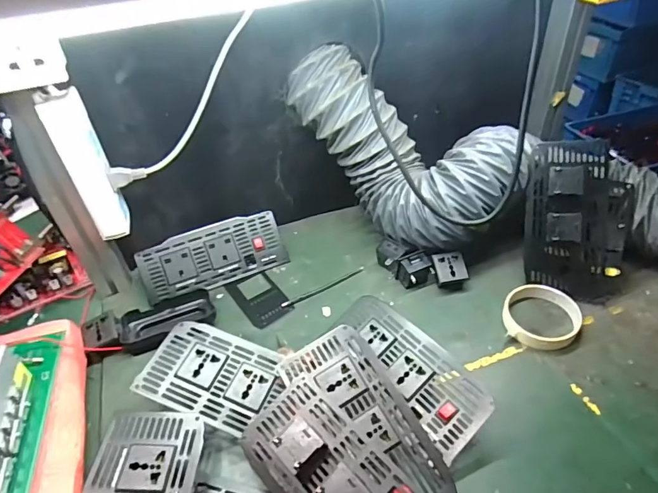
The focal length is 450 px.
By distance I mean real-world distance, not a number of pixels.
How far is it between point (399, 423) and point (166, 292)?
1.150ft

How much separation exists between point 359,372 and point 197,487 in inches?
7.13

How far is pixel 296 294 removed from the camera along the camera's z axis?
59.9 centimetres

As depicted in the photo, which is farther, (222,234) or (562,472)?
(222,234)

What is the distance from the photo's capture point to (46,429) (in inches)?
16.51

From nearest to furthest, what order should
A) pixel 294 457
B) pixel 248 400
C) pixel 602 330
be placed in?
pixel 294 457, pixel 248 400, pixel 602 330

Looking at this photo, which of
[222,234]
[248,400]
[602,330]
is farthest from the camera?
[222,234]

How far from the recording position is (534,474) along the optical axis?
399mm

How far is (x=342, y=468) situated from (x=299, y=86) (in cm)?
43.9

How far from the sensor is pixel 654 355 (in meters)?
0.47

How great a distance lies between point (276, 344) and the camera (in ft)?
1.74

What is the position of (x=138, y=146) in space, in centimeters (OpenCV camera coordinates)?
(-24.1, -12.7, 57.6)

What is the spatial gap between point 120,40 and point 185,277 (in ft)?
0.96

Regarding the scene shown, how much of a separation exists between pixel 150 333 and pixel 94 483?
196mm

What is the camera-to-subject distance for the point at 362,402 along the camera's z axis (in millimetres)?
425

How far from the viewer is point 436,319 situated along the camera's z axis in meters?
0.54

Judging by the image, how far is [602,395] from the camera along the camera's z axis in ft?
1.48

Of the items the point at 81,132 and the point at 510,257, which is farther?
the point at 510,257

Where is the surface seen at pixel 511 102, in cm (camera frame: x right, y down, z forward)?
(28.0, -22.1, 67.5)

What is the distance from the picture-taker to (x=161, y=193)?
0.63m

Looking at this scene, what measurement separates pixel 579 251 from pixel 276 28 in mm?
451

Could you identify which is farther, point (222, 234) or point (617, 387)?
point (222, 234)

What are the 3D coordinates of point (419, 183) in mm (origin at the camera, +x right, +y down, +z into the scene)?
(115, -80, 562)
